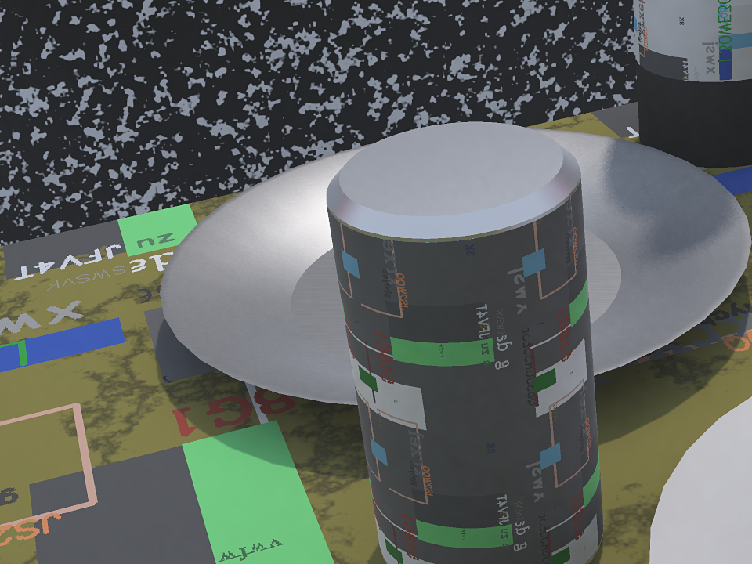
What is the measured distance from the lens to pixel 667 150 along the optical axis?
2.139ft

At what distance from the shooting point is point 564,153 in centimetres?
37.9

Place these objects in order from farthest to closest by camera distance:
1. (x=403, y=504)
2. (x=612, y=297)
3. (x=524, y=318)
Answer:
(x=612, y=297) > (x=403, y=504) > (x=524, y=318)

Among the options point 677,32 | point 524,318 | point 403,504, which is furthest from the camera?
point 677,32

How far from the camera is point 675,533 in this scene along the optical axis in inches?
16.00

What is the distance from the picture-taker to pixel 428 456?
0.385 m

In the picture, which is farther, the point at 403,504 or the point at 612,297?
the point at 612,297

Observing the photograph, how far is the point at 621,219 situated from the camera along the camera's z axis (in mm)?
591

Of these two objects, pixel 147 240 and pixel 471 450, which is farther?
pixel 147 240

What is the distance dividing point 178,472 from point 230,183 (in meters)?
0.514

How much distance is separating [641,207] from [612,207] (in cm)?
1.4

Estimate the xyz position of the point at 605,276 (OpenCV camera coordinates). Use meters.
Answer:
(0.088, -0.002, 0.561)

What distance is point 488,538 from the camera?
39.4cm

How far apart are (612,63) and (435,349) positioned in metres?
0.692

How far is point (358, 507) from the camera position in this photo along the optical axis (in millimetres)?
459

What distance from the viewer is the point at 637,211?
0.591 m

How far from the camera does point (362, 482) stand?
1.542 feet

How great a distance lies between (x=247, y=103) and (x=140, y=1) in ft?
0.320

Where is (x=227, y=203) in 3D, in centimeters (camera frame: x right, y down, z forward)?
(-6.3, -3.3, 62.3)

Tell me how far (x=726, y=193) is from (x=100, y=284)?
259 mm

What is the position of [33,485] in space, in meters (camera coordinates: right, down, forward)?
(-0.115, 0.068, 0.492)

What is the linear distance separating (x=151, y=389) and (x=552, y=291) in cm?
21.4

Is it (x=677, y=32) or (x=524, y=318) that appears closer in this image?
(x=524, y=318)
